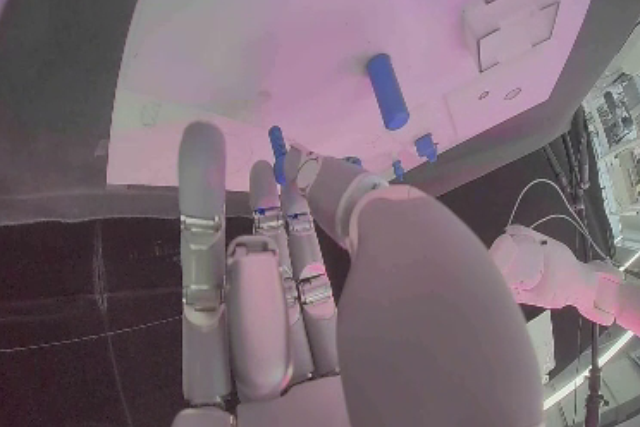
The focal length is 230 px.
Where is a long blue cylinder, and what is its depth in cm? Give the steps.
Position in the image: (394, 112)
Edges: (375, 55), (399, 129)
Apparent span = √((399 − 375)² + (129 − 55)²) = 78 px
Physical span ≈ 4.5 cm
Depth = focal length × physical span / apparent span = 230 × 4.5 / 78 = 13.3 cm
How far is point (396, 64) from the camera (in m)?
0.16
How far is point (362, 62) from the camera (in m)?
0.15
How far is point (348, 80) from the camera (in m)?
0.16
